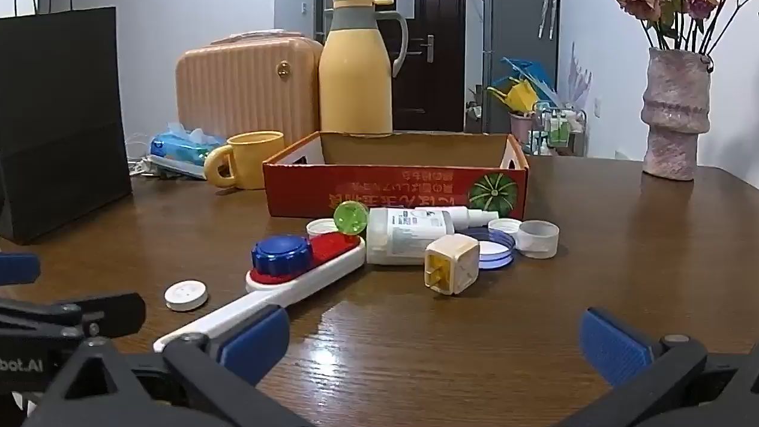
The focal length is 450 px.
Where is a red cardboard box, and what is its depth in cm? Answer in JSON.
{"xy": [456, 173], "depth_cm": 51.3}
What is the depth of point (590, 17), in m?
2.151
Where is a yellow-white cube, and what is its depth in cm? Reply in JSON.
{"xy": [453, 254], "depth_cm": 37.0}
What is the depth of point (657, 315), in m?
0.344
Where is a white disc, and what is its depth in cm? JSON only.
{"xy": [186, 295], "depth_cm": 34.3}
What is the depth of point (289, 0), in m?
2.936
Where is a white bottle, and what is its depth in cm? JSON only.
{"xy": [396, 235], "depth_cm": 41.2}
